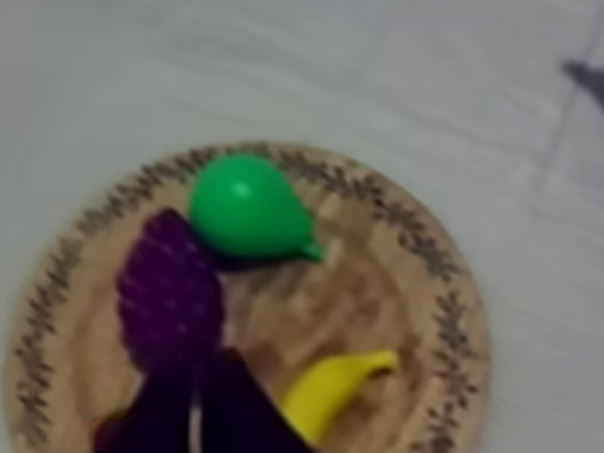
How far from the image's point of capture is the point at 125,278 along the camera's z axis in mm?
455

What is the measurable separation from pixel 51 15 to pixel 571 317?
540 mm

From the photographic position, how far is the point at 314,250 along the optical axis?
0.517 metres

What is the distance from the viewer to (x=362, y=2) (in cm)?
64.3

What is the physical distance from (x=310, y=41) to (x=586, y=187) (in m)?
0.266

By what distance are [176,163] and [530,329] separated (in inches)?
11.52

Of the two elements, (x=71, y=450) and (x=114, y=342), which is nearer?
(x=71, y=450)

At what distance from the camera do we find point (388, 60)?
23.81 inches

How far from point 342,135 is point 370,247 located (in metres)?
0.101

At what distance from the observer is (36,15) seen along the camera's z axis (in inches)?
25.87

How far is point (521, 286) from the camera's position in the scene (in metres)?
0.496

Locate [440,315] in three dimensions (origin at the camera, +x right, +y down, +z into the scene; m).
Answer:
(0.096, 0.060, 0.486)

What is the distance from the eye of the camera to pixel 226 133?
0.575 meters

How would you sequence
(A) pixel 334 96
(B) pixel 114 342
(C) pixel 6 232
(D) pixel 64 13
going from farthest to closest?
1. (D) pixel 64 13
2. (A) pixel 334 96
3. (C) pixel 6 232
4. (B) pixel 114 342

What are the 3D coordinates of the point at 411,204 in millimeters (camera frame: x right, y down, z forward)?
(81, -17, 532)

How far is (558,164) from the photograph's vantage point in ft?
1.784

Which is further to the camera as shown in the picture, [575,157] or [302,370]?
[575,157]

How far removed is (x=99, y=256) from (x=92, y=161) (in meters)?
0.095

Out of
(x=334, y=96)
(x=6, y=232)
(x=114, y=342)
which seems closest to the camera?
(x=114, y=342)

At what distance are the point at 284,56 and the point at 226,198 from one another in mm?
190

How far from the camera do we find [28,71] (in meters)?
0.621

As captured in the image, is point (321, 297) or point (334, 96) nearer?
point (321, 297)

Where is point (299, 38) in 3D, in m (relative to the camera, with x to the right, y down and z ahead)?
(0.000, -0.166, 0.625)
